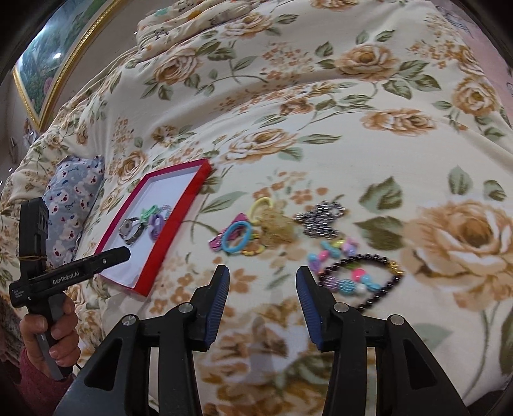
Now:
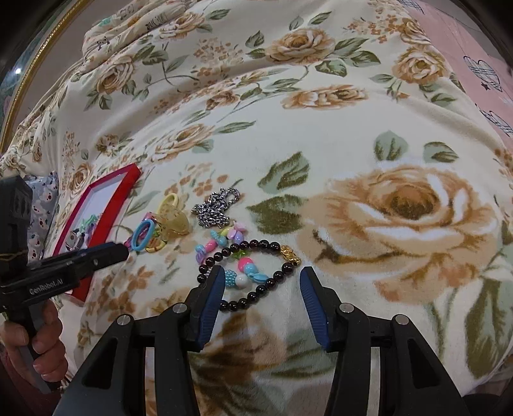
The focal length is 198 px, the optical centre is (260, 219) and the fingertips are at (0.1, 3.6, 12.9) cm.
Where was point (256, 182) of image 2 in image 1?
[356, 199]
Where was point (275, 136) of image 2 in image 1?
[366, 156]
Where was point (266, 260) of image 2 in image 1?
[376, 271]
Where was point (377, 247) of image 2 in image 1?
[456, 267]
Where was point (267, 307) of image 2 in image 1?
[382, 312]
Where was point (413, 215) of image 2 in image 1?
[476, 244]
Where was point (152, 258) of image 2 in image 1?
[252, 261]
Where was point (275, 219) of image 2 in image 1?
[382, 237]
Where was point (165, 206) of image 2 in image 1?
[269, 211]
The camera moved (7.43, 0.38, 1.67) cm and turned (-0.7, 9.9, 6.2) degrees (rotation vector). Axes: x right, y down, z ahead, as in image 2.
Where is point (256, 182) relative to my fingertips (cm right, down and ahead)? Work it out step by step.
Match in image 1: (356, 199)
Lens distortion: too large to triangulate
Depth by eye ≈ 20.1 cm
Right of the camera = (x − centre x) × depth ÷ focal length = (256 − 260) × 20.1 ÷ 198 = -0.4 cm
Down from the camera = (y − centre y) × depth ÷ focal length = (182 − 219) × 20.1 ÷ 198 = -3.8 cm
From the fingertips = (right, down, depth) − fingertips = (-0.4, -3.8, 20.1) − (0.1, 3.6, 12.9) = (-0.5, -7.4, 7.2) cm
Between the fingers? no
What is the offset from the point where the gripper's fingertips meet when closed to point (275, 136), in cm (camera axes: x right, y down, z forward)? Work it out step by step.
Match in image 1: (366, 156)
Lens distortion: too large to triangulate
Depth by eye ≈ 24.2 cm
Right of the camera ≈ 2.0 cm
Down from the camera ≈ -10.8 cm
From the fingertips = (right, down, depth) − fingertips = (2.0, -10.8, 24.2) − (0.1, 3.6, 12.9) = (1.9, -14.4, 11.3) cm
Between the fingers? no
